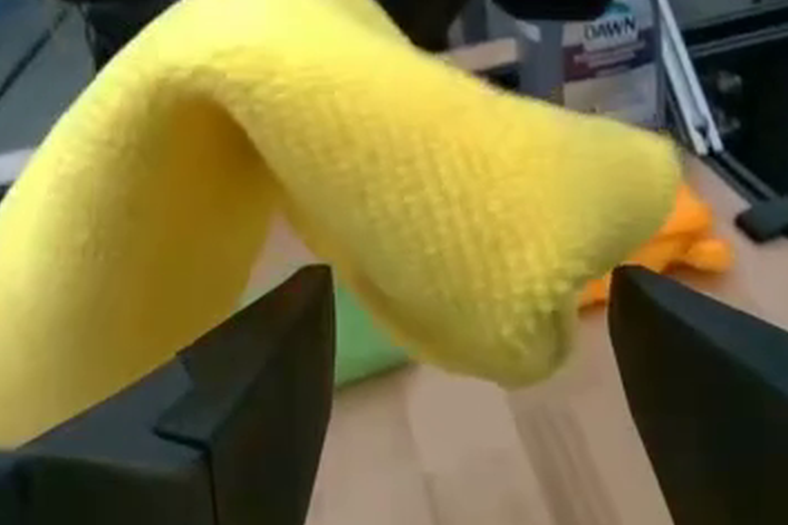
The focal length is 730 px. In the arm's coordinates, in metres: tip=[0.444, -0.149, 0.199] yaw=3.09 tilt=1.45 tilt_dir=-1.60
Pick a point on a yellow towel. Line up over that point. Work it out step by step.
Yellow towel: pixel (469, 197)
Spot straight below the gripper: (481, 310)
Offset right in the picture ≈ 0.001 m
Offset up in the picture ≈ -0.007 m (measured parallel to the ground, though from here the point appears above the landing spot)
Picture right, in the arm's axes = (cos(yaw), sin(yaw)) = (cos(3.09), sin(3.09)) = (-0.999, 0.052)
Picture up, in the arm's axes = (-sin(yaw), cos(yaw)) = (-0.052, -0.999)
Move = offset right · picture right + offset up · picture up = 0.001 · (-0.999, 0.052) + (-0.007) · (-0.052, -0.999) = (-0.001, 0.007) m
Target = tip + move = (0.444, -0.149) + (-0.001, 0.007) = (0.443, -0.142) m
Distance to move = √((-0.001)² + 0.007²) = 0.007 m
Lined up before the move (within 0.02 m)? 0.007 < 0.02, so yes
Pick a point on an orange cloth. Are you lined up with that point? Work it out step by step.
Orange cloth: pixel (684, 244)
Spot straight below the gripper: (481, 310)
Offset right in the picture ≈ 0.112 m
Offset up in the picture ≈ 0.256 m
Picture right, in the arm's axes = (cos(yaw), sin(yaw)) = (cos(3.09), sin(3.09)) = (-0.999, 0.052)
Picture up, in the arm's axes = (-sin(yaw), cos(yaw)) = (-0.052, -0.999)
Move = offset right · picture right + offset up · picture up = 0.112 · (-0.999, 0.052) + 0.256 · (-0.052, -0.999) = (-0.125, -0.250) m
Target = tip + move = (0.444, -0.149) + (-0.125, -0.250) = (0.319, -0.399) m
Distance to move = √((-0.125)² + (-0.250)²) = 0.280 m
Lined up (within 0.02 m)? 0.280 ≥ 0.02, so no
